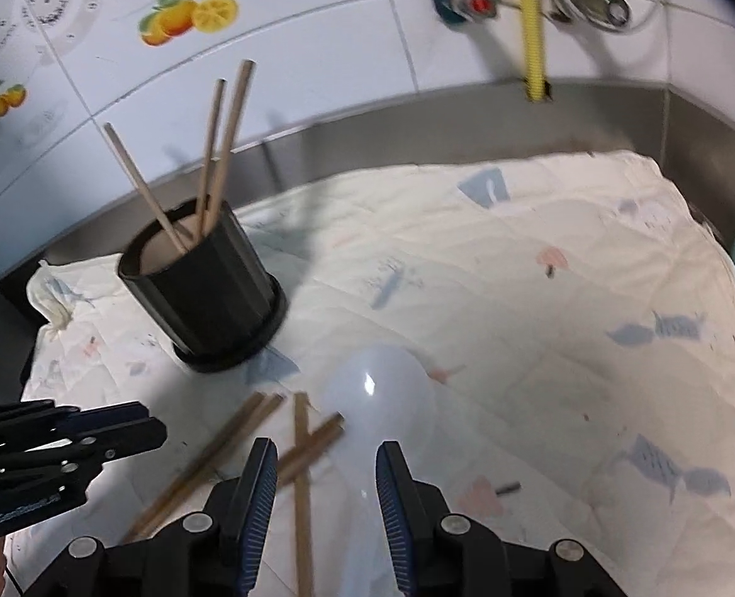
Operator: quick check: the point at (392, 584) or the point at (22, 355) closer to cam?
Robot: I'd say the point at (392, 584).
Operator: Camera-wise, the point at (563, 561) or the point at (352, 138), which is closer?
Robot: Should be the point at (563, 561).
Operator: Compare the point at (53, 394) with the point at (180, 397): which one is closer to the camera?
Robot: That would be the point at (180, 397).
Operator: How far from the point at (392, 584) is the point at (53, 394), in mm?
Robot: Approximately 429 mm.
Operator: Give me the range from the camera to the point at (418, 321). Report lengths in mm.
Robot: Its depth is about 287 mm.
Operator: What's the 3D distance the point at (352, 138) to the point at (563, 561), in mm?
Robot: About 363 mm.
